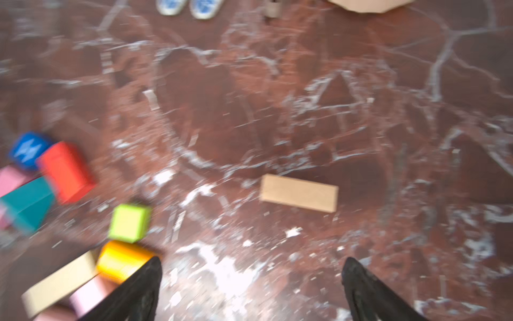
**Question:** Across and up/down, how far is the blue cube near (34, 149) from where the TCP is pointing? Don't use digits.
**Answer:** left twenty-four centimetres; up one centimetre

**Question:** Relative distance to fingertips: is the orange block near (61, 163) or the lime green block near (130, 216) closer?
**Answer:** the lime green block

**Question:** How far must the jaws travel forward to reach the level of the blue cube near (34, 149)? Don't use digits.
**Answer:** thirteen centimetres

